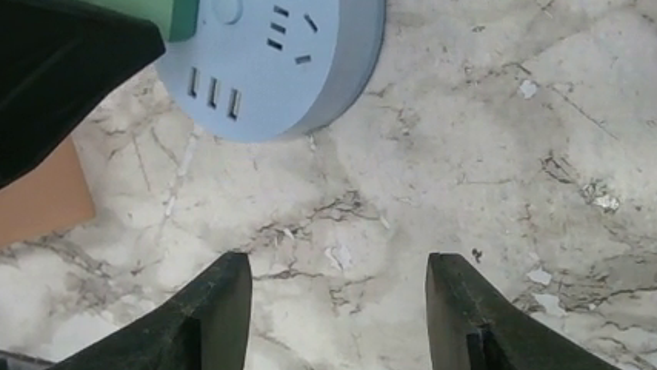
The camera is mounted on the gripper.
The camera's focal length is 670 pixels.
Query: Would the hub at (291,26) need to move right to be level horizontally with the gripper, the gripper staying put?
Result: Yes.
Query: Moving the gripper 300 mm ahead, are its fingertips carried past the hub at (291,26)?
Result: Yes.
